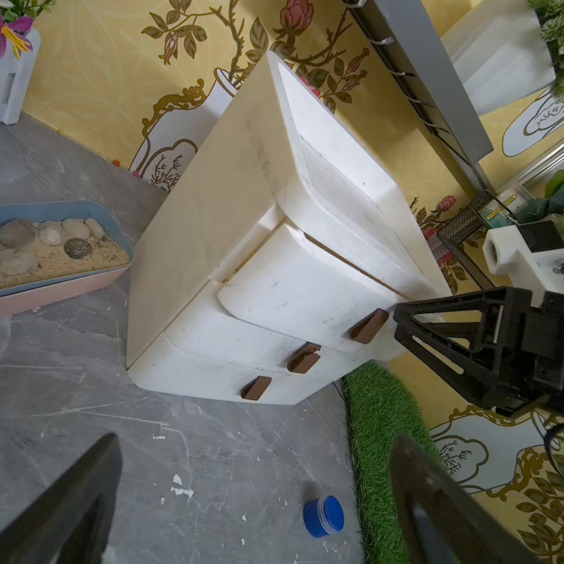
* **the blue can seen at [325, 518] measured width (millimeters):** 45
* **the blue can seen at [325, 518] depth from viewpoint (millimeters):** 345
